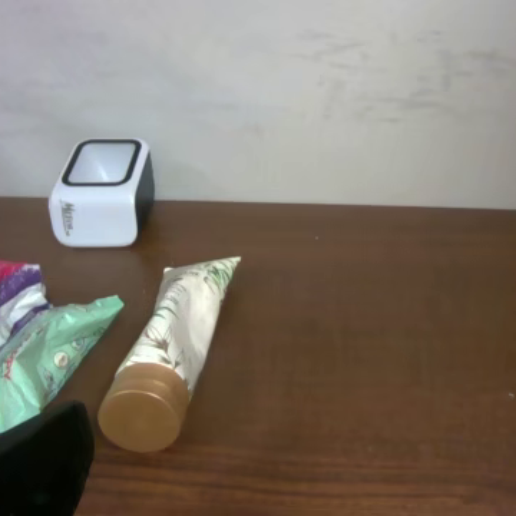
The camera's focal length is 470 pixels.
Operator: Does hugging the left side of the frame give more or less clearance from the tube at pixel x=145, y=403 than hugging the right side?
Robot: less
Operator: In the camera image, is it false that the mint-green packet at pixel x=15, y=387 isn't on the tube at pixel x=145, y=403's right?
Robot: no
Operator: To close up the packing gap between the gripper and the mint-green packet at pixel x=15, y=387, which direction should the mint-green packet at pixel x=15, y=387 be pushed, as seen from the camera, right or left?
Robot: right
